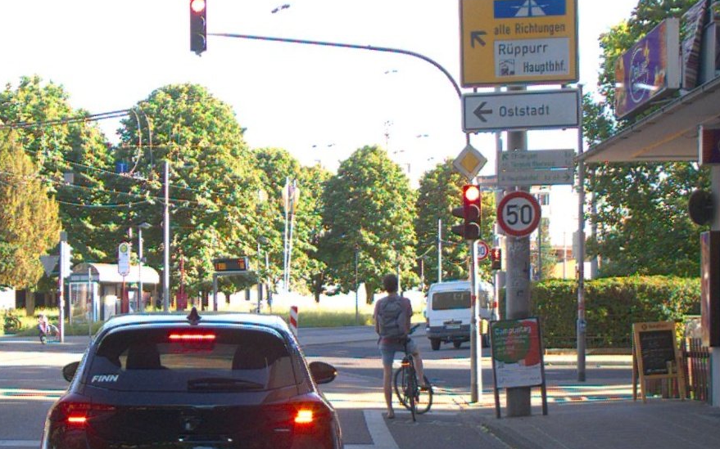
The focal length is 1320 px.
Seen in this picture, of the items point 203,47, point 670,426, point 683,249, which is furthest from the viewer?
point 683,249

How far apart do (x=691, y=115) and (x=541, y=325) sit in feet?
76.2

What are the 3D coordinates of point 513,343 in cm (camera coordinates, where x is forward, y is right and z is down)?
(3880, 444, 330)

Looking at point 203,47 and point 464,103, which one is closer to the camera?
point 464,103

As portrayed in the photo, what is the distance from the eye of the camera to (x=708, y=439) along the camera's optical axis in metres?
13.2

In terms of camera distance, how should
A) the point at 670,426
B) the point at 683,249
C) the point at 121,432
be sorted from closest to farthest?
the point at 121,432, the point at 670,426, the point at 683,249

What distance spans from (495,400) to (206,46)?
6.97 m

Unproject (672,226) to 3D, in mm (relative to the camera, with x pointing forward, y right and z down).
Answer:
(39336, 9027, 106)

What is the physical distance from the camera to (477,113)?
1789 centimetres

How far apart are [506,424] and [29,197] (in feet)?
165

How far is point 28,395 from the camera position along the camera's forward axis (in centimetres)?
2074

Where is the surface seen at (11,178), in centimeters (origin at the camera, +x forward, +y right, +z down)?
(6203, -1659, -210)

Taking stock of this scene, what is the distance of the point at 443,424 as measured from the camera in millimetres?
16957

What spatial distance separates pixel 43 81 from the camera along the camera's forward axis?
75925 mm

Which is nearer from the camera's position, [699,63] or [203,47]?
[699,63]

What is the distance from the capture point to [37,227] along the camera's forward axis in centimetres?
6240

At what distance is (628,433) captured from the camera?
14036 millimetres

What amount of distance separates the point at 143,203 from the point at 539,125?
191 feet

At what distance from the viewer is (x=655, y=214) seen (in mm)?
41930

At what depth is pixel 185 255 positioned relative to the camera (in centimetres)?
7543

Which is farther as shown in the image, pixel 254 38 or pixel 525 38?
pixel 254 38

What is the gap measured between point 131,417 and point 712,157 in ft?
29.8

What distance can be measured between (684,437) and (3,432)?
7430mm
